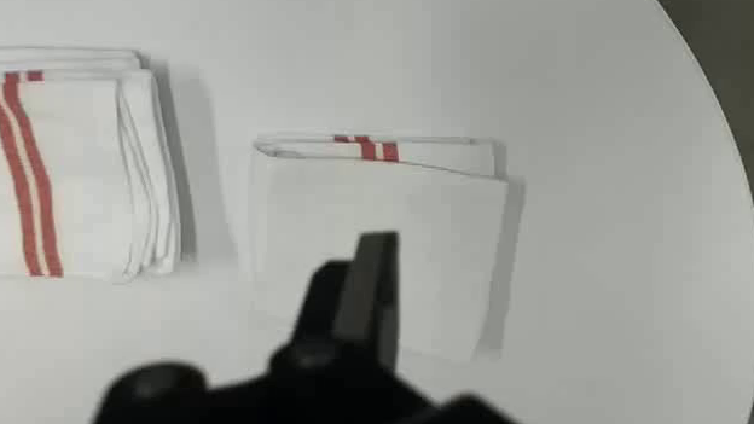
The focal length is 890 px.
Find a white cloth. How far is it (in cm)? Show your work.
Pixel: (27, 125)
Endpoints: (26, 48), (26, 274)
Apparent size = 274 − 48 = 226 px
Physical size ≈ 15.7 cm
Depth = focal length × physical size ÷ apparent size = 890 × 15.7 ÷ 226 = 61.8 cm
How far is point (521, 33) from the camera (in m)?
0.580
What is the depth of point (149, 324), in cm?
66.5
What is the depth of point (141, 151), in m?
0.576
